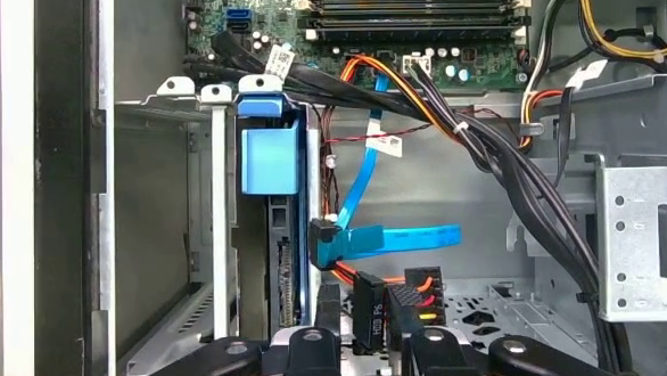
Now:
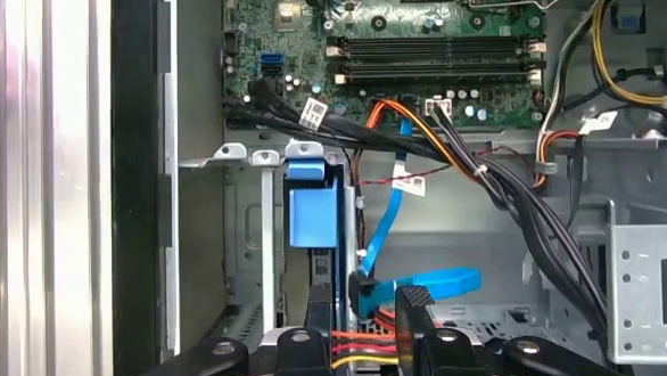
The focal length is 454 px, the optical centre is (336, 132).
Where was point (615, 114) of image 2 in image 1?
[604, 62]
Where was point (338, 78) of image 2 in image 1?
[309, 32]
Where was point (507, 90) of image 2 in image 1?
[489, 50]
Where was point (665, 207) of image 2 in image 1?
[660, 152]
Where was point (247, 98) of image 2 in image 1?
[212, 56]
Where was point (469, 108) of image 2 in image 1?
[450, 68]
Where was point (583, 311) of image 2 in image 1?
[572, 271]
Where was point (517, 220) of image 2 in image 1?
[501, 181]
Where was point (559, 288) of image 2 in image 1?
[546, 248]
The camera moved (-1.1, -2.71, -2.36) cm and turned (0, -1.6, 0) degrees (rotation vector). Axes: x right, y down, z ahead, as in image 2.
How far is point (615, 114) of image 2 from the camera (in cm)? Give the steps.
Same point in image 1: (604, 62)
Lens distortion: small
Without the rotation = (604, 62) rotated by (0, 1.6, 0) degrees = (621, 61)
Shift in y = 61 - 114 = -53 px
Pixels from centre = 61 - 132 = -71 px
Depth = (focal length * move down - pixels from centre * move ahead) / shift = (454 * (-2.71) - (-71) * (-2.36)) / (-53) = (-1230.34 - 167.56) / (-53) = -1397.9 / (-53) = 26.4 cm
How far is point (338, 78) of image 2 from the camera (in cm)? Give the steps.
Same point in image 1: (309, 32)
Lens distortion: small
Without the rotation = (309, 32) rotated by (0, 1.6, 0) degrees = (322, 32)
Shift in y = 32 - 78 = -46 px
Pixels from centre = 32 - 132 = -100 px
Depth = (focal length * move down - pixels from centre * move ahead) / shift = (454 * (-2.71) - (-100) * (-2.36)) / (-46) = (-1230.34 - 236) / (-46) = -1466.34 / (-46) = 31.9 cm
